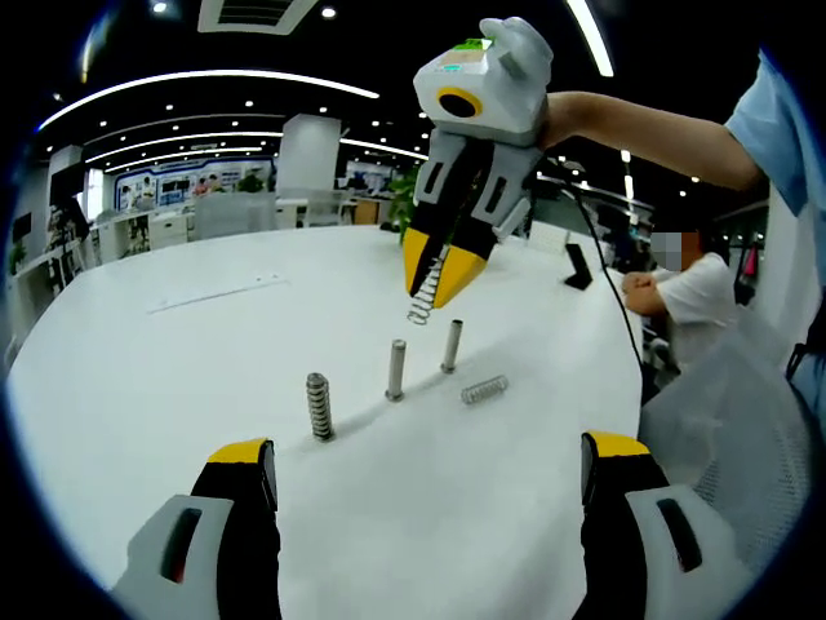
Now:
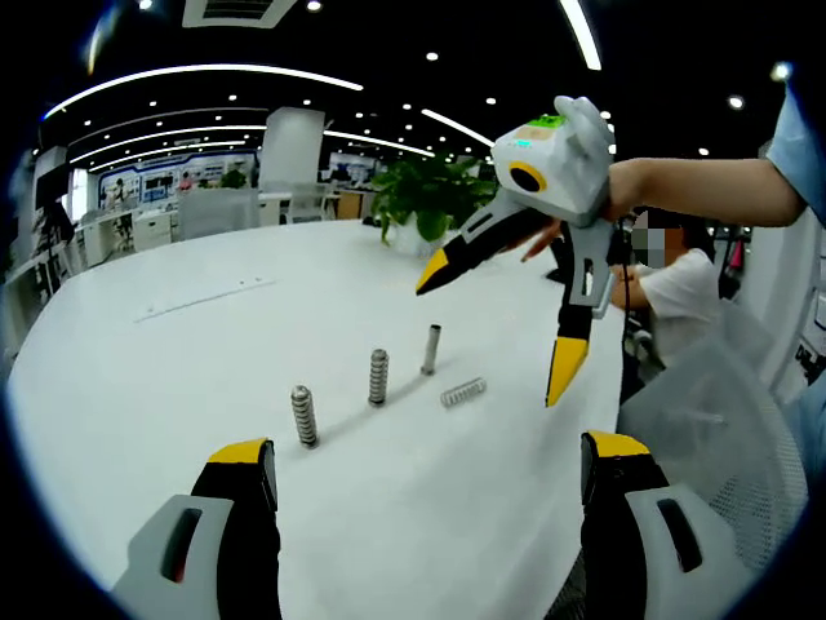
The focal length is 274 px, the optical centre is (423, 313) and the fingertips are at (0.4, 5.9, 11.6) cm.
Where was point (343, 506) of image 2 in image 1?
[357, 503]
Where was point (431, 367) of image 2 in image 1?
[452, 364]
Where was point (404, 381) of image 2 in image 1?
[423, 377]
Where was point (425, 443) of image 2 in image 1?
[442, 441]
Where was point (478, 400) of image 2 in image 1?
[499, 398]
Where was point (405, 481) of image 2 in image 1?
[423, 478]
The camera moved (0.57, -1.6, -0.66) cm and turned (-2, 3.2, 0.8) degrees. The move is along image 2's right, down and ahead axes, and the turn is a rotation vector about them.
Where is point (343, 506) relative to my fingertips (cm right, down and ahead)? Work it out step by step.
In image 1: (357, 503)
Lens distortion: too large to triangulate
Depth by eye ≈ 15.1 cm
Right of the camera ≈ -5.6 cm
Down from the camera ≈ 13.6 cm
From the fingertips = (right, down, depth) − fingertips = (-5.6, 13.6, 15.1) − (0.4, 5.9, 11.6) = (-6.0, 7.7, 3.5) cm
Between the fingers? no
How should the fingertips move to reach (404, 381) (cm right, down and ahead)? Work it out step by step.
In image 1: (423, 377)
Lens distortion: small
With the camera's turn undone = (423, 377) rotated by (2, -3.2, -0.8) degrees = (409, 367)
Disparity in y = 367 − 381 = -14 px
Pixels from centre = 367 − 313 = 54 px
Depth = (focal length × move down − pixels from centre × move ahead) ÷ disparity = (274 × (-1.6) − 54 × (-0.66)) ÷ (-14) = (-438.4 − (-35.64)) ÷ (-14) = -402.76 ÷ (-14) = 28.8 cm
Right of the camera ≈ -2.1 cm
Down from the camera ≈ 7.3 cm
From the fingertips = (right, down, depth) − fingertips = (-2.1, 7.3, 28.8) − (0.4, 5.9, 11.6) = (-2.5, 1.4, 17.2) cm
Between the fingers? no
